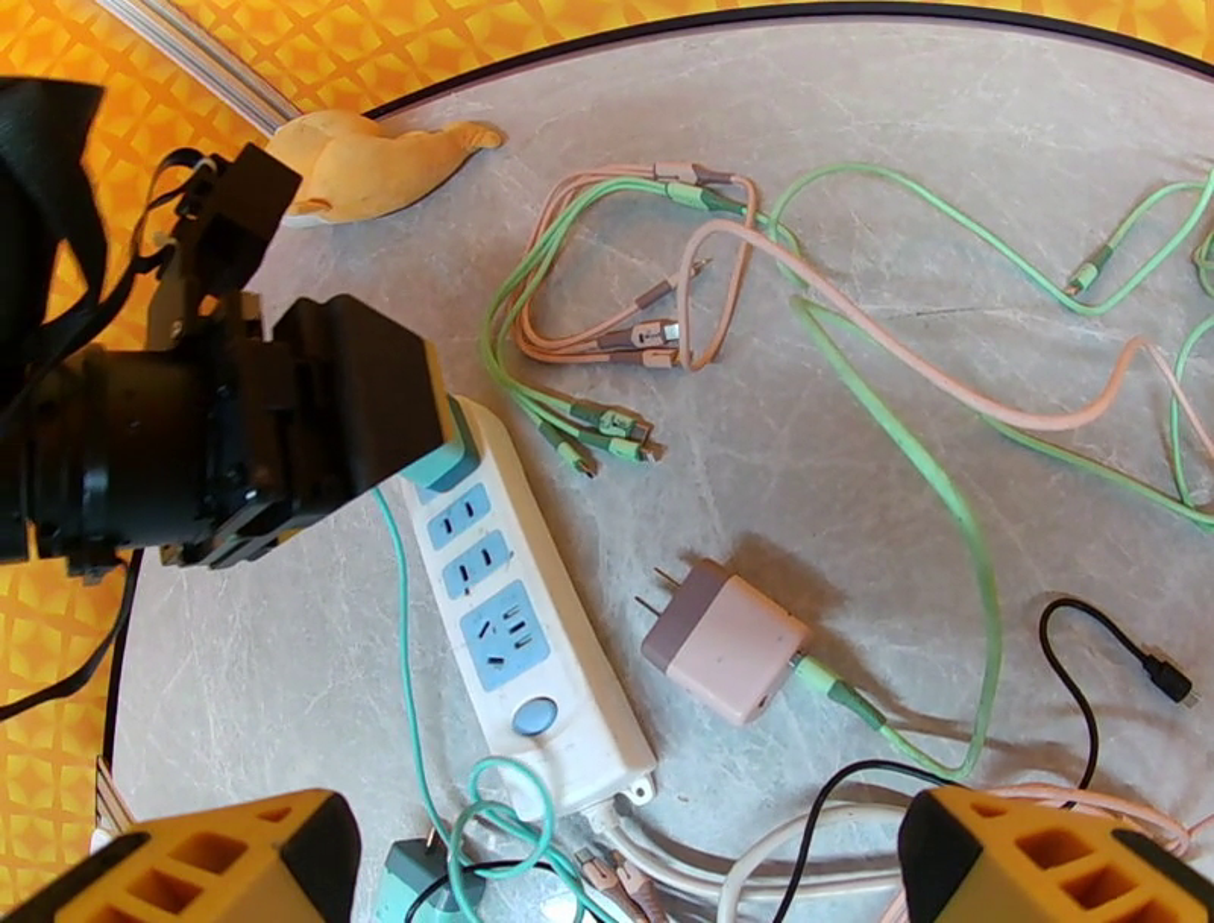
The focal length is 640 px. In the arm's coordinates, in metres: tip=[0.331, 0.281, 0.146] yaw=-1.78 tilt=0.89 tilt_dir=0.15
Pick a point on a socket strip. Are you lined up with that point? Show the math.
Socket strip: pixel (545, 694)
Spot straight below the gripper: (792, 750)
Gap right in the image ≈ -0.083 m
Gap up in the image ≈ 0.023 m
Image right, in the arm's axes = (cos(yaw), sin(yaw)) = (cos(-1.78), sin(-1.78)) = (-0.208, -0.978)
Image up, in the arm's axes = (-sin(yaw), cos(yaw)) = (0.978, -0.208)
Move = gap right * image right + gap up * image up = -0.083 * (-0.208, -0.978) + 0.023 * (0.978, -0.208) = (0.040, 0.076) m
Target = tip + move = (0.331, 0.281) + (0.040, 0.076) = (0.371, 0.357) m
Length of the move = sqrt(0.040^2 + 0.076^2) = 0.086 m
Lined up (within 0.02 m)? 0.086 >= 0.02, so no
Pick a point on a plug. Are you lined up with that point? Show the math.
Plug: pixel (723, 639)
Spot straight below the gripper: (792, 750)
Gap right in the image ≈ -0.017 m
Gap up in the image ≈ 0.040 m
Image right, in the arm's axes = (cos(yaw), sin(yaw)) = (cos(-1.78), sin(-1.78)) = (-0.208, -0.978)
Image up, in the arm's axes = (-sin(yaw), cos(yaw)) = (0.978, -0.208)
Move = gap right * image right + gap up * image up = -0.017 * (-0.208, -0.978) + 0.040 * (0.978, -0.208) = (0.043, 0.008) m
Target = tip + move = (0.331, 0.281) + (0.043, 0.008) = (0.374, 0.289) m
Length of the move = sqrt(0.043^2 + 0.008^2) = 0.044 m
Lined up (within 0.02 m)? 0.044 >= 0.02, so no
